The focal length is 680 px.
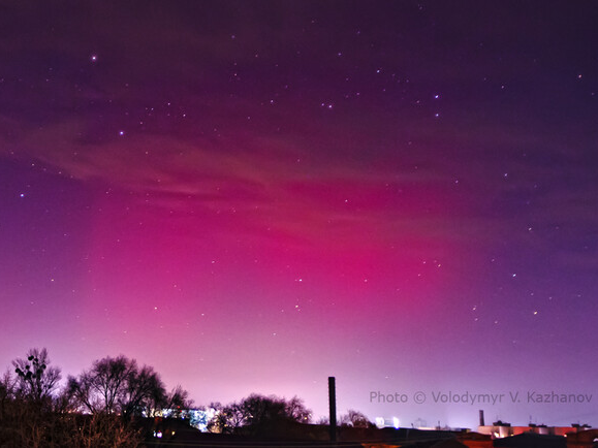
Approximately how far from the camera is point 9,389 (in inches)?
1490

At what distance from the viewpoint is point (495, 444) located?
65.5m

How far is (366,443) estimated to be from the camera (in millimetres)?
61956

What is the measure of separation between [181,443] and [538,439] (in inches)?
1299

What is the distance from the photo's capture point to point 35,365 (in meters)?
57.1

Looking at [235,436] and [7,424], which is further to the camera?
[235,436]

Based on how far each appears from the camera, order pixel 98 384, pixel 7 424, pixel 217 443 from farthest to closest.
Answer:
pixel 98 384 > pixel 217 443 > pixel 7 424

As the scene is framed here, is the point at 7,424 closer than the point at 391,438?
Yes

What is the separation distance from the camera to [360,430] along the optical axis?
67.4 meters

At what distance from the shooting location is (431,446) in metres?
50.5

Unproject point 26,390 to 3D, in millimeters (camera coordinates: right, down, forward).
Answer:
(-18881, 11549, 46794)

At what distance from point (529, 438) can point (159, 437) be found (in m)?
35.1

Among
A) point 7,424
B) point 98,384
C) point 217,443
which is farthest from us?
point 98,384

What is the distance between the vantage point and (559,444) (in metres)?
60.1

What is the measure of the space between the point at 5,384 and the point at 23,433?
11827mm

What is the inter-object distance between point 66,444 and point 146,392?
44.9 meters

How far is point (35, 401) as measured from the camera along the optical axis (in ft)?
119

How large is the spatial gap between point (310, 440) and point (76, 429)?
3952 cm

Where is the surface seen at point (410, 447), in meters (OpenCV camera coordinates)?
(9.69, 19.43, 58.63)

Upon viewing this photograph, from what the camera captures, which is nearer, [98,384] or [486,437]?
[486,437]

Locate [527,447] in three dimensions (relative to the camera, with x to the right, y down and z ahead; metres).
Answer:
(21.18, 20.75, 62.61)

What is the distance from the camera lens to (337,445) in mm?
55275

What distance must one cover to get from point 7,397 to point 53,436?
10.2 meters
